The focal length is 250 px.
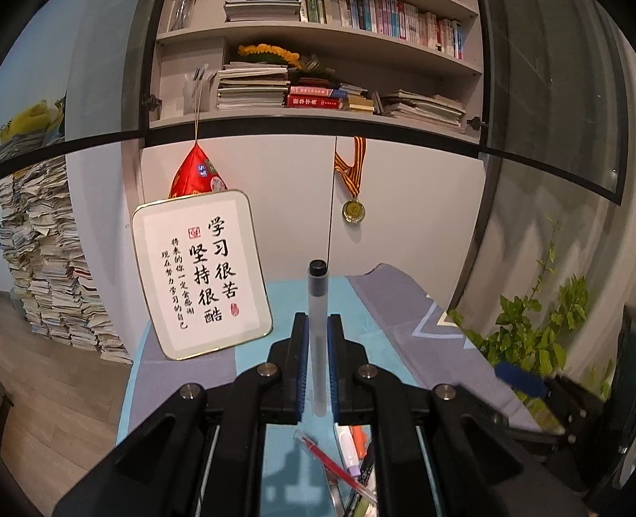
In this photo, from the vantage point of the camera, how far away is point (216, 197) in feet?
1.172

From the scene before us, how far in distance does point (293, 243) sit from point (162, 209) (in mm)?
413

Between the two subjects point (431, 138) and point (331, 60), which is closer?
point (431, 138)

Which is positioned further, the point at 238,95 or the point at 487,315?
the point at 487,315

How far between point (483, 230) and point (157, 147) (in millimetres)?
1094

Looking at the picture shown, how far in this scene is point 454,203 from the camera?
2.354 ft

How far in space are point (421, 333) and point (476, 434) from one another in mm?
406

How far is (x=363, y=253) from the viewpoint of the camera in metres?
0.747

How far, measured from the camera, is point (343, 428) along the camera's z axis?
0.241m

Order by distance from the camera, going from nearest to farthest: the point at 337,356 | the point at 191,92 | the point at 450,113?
1. the point at 337,356
2. the point at 191,92
3. the point at 450,113

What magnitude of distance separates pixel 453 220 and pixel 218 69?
0.864m

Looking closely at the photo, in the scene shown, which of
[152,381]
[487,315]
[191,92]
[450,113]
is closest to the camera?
[152,381]

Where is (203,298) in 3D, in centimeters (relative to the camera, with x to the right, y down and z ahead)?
(-17.4, 6.1, 35.0)

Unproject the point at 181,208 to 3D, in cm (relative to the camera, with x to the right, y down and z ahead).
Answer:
(-20.4, -7.5, 33.1)

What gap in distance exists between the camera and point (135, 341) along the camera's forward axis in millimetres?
696

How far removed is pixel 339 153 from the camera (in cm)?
59.8

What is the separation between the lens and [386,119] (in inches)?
23.02

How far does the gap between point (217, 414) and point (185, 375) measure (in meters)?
0.318

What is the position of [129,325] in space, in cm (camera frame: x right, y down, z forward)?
(-64.7, 22.9, 66.0)

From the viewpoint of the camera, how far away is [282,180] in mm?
606

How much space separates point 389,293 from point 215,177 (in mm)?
463

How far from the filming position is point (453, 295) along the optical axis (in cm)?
91.9

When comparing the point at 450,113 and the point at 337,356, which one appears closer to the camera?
the point at 337,356
